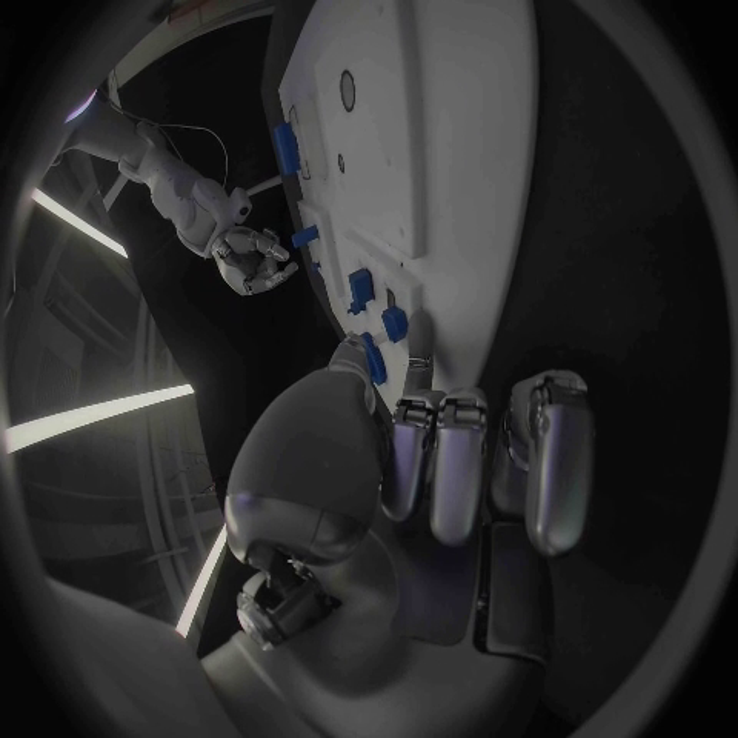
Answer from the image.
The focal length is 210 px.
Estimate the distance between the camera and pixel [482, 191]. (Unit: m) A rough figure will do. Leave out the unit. 0.06
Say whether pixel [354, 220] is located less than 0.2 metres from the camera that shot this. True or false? True
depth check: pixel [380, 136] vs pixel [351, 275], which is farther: pixel [351, 275]
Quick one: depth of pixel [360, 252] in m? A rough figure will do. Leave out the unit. 0.17
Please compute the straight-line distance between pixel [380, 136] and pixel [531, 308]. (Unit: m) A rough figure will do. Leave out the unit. 0.10
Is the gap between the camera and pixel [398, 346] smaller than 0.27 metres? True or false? True
